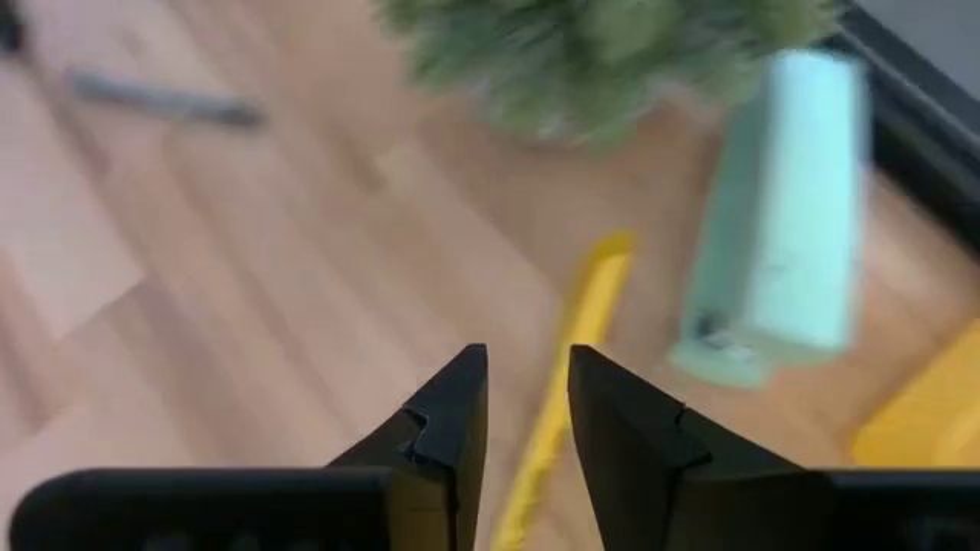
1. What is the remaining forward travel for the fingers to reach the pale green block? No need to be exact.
4 cm.
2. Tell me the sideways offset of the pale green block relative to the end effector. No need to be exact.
Right: 7 cm.
